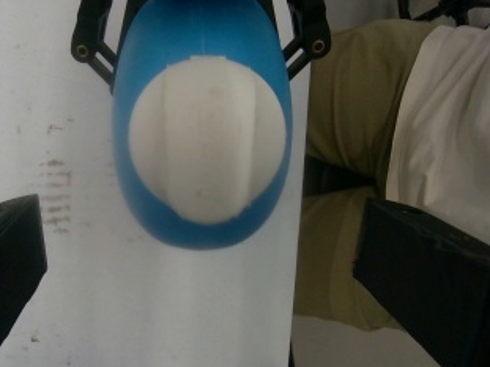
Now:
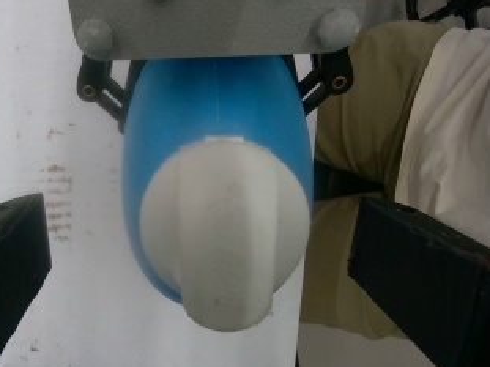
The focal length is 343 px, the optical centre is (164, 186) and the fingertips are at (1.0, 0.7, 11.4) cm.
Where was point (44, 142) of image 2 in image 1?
[44, 137]
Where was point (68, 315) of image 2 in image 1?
[68, 306]
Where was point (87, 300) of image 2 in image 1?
[86, 290]
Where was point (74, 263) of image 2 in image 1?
[73, 255]
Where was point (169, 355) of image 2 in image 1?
[167, 343]
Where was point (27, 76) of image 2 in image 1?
[27, 73]
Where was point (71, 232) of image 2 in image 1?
[70, 224]
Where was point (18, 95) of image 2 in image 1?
[18, 92]
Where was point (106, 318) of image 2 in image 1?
[105, 309]
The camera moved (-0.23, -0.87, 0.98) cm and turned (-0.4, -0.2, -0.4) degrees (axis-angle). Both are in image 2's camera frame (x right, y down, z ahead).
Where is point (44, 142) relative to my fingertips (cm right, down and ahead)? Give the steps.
In image 1: (44, 137)
Lens distortion: small
With the camera's turn undone = (44, 137) rotated by (0.4, 0.2, 0.4) degrees = (46, 134)
Disparity in y = 134 - 142 = -8 px, too small to triangulate
Estimated depth ≈ 31.9 cm
Right of the camera = (x - centre x) * depth / focal length = (44 - 164) * 31.9 / 343 = -11.2 cm
Down from the camera = (y - centre y) * depth / focal length = (142 - 186) * 31.9 / 343 = -4.1 cm
From the fingertips = (right, down, depth) - fingertips = (-11.2, -4.1, 31.9) - (1.0, 0.7, 11.4) = (-12.2, -4.8, 20.5) cm
Would closing now pinch that exact spot? no
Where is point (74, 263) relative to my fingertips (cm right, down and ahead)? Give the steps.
In image 1: (73, 255)
Lens distortion: small
With the camera's turn undone = (73, 255) rotated by (0.4, 0.2, 0.4) degrees = (74, 252)
Disparity in y = 252 - 263 = -11 px
Pixels from centre = 252 - 186 = 66 px
Depth = (focal length * move down - pixels from centre * move ahead) / disparity = (343 * (-0.87) - 66 * 0.98) / (-11) = (-298.41 - 64.68) / (-11) = -363.09 / (-11) = 33.0 cm
Right of the camera = (x - centre x) * depth / focal length = (74 - 164) * 33.0 / 343 = -8.7 cm
Down from the camera = (y - centre y) * depth / focal length = (263 - 186) * 33.0 / 343 = 7.4 cm
From the fingertips = (right, down, depth) - fingertips = (-8.7, 7.4, 33.0) - (1.0, 0.7, 11.4) = (-9.7, 6.7, 21.6) cm
Would closing now pinch that exact spot? no
